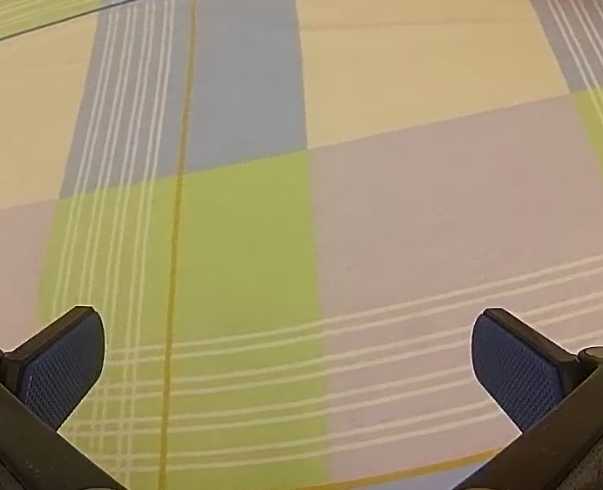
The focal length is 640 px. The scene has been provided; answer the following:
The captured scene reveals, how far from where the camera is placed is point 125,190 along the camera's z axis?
0.36m

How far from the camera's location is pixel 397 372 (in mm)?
274

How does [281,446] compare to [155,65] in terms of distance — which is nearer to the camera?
[281,446]

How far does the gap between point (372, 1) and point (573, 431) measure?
368 millimetres

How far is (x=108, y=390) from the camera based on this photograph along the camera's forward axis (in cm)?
29.6

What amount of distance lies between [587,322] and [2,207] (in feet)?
1.08

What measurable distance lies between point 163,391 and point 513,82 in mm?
243

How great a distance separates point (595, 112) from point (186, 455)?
0.867 feet

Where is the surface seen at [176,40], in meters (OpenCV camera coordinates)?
(-0.084, -0.136, 0.417)

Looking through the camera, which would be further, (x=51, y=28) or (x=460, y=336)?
(x=51, y=28)

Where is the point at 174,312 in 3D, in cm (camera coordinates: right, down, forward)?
(-6.1, 3.3, 31.1)

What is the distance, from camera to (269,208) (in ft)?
1.09

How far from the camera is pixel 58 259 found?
342 millimetres

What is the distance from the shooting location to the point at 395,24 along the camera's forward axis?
0.38 m

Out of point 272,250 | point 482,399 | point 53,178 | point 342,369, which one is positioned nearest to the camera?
point 482,399

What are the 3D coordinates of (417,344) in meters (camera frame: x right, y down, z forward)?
(0.050, 0.044, 0.278)

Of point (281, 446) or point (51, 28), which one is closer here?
point (281, 446)

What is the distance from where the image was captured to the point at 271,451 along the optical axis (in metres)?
0.27

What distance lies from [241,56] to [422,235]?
0.564ft

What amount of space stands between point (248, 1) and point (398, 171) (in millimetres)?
181

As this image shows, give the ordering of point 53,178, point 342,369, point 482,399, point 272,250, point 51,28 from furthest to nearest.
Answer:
point 51,28 → point 53,178 → point 272,250 → point 342,369 → point 482,399

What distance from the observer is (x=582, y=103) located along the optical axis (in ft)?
1.06

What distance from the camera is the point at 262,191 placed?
1.109 ft
